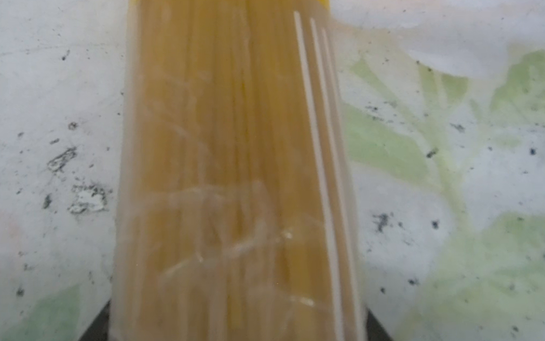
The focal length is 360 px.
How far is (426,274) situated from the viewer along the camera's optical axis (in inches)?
4.73

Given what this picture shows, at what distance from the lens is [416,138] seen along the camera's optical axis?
0.440ft

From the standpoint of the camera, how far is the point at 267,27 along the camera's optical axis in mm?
98

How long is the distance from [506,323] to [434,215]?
32 mm

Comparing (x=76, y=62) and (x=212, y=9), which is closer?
(x=212, y=9)

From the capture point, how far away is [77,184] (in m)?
0.111

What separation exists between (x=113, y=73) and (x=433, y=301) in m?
0.124

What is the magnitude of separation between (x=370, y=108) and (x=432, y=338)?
0.222 ft

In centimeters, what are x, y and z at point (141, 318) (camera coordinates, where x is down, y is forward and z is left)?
(2.6, 7.3, 2.6)

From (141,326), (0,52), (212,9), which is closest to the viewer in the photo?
(141,326)

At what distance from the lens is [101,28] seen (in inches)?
5.05

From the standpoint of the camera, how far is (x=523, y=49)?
0.154 meters

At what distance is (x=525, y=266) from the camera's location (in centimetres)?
12.6

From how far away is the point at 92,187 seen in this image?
0.366 feet

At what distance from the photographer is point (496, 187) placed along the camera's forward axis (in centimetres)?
13.3

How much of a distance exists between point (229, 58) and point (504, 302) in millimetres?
104

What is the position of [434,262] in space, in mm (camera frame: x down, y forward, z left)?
(25, 122, -48)

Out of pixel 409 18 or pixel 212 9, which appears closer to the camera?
pixel 212 9

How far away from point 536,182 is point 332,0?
95 millimetres

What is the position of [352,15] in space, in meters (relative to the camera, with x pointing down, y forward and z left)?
(-0.061, 0.147, -0.033)

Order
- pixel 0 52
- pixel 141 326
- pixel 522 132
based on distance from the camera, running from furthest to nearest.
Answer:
1. pixel 522 132
2. pixel 0 52
3. pixel 141 326

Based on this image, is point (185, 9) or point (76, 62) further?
point (76, 62)
